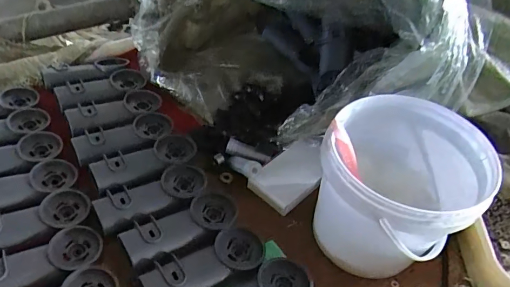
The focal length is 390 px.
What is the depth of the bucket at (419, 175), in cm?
47.9
